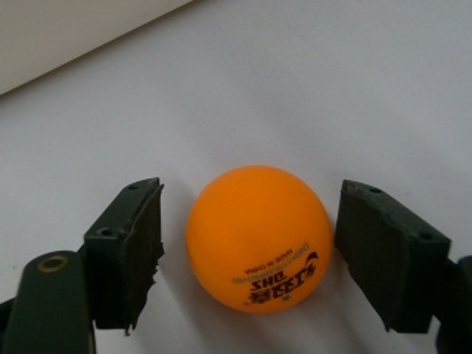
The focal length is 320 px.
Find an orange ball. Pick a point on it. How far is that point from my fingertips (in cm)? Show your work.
Where the fingertips would meet: pixel (242, 201), depth ≈ 11.2 cm
Orange ball: pixel (258, 239), depth ≈ 7.3 cm
Ahead = object depth − fingertip depth = 7.3 − 11.2 = -3.9 cm
Right of the fingertips ≈ 0.0 cm
Down from the fingertips ≈ 0.6 cm
Distance = √(ahead² + right² + down²) = √((-3.9)² + 0.0² + 0.6²) = 3.9 cm
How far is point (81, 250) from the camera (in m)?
0.07
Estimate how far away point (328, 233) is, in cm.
7.9
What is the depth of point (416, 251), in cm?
6.4
